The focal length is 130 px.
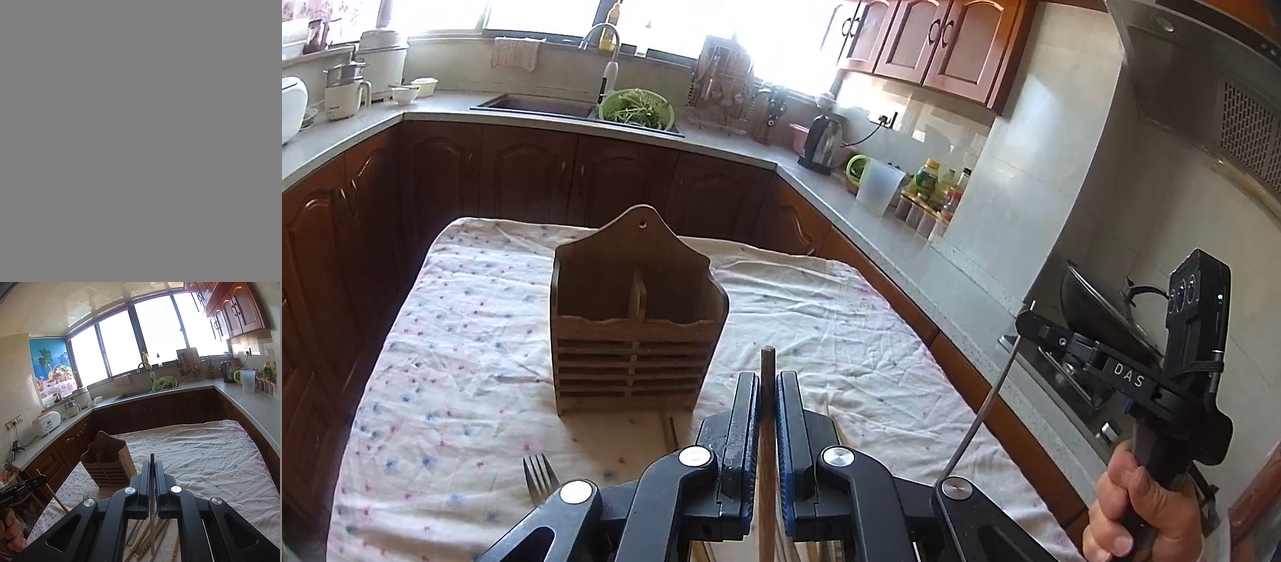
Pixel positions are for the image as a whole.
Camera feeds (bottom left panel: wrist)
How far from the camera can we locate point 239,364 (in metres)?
1.297

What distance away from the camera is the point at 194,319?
54.29 inches

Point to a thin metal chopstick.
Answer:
(152, 508)

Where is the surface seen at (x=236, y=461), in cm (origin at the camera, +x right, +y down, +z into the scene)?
(31.2, 12.3, 33.2)

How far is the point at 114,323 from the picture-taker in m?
1.724

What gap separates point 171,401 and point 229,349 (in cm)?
129.5

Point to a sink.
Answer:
(139, 393)

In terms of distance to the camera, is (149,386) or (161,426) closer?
(161,426)

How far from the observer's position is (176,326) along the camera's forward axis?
4.968ft

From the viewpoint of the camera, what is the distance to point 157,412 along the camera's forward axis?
4.540 ft

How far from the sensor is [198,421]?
1295 mm

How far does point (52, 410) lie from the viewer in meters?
1.540

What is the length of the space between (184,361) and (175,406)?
59.6cm

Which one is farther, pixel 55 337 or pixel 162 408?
pixel 55 337

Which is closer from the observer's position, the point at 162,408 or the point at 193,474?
the point at 193,474

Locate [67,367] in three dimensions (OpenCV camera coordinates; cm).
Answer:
(-134.0, -100.5, 202.7)

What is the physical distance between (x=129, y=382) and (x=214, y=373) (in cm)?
117.0

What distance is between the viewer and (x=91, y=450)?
16.72 inches

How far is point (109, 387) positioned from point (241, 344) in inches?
78.49
